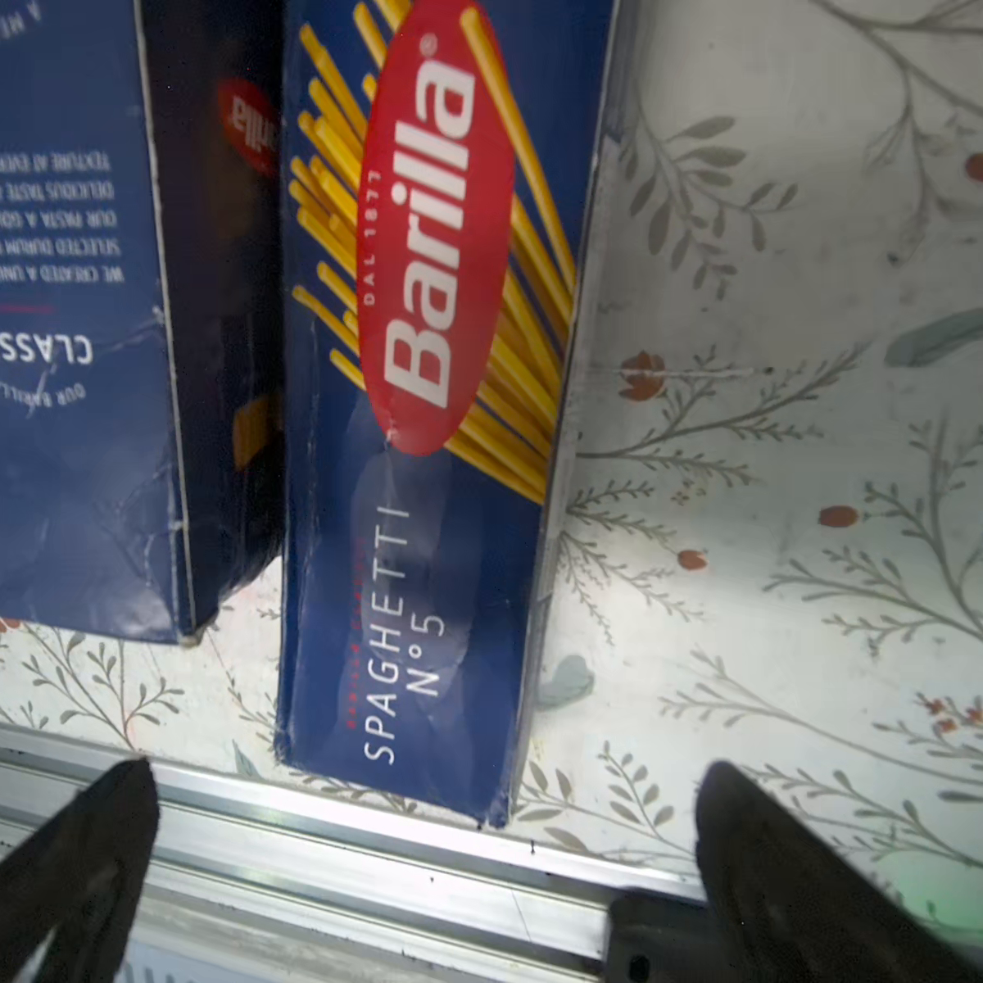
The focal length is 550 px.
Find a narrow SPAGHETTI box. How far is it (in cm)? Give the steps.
Location: (418, 424)
Edges: (287, 401), (559, 412)
Span in pixels = sqrt((559 - 287)^2 + (412 - 401)^2) = 272 px
Actual span ≈ 6.4 cm
Depth = focal length * actual span / span in pixels = 550 * 6.4 / 272 = 12.9 cm
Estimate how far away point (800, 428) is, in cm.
14.1
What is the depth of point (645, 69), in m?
0.132
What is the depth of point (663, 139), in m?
0.134
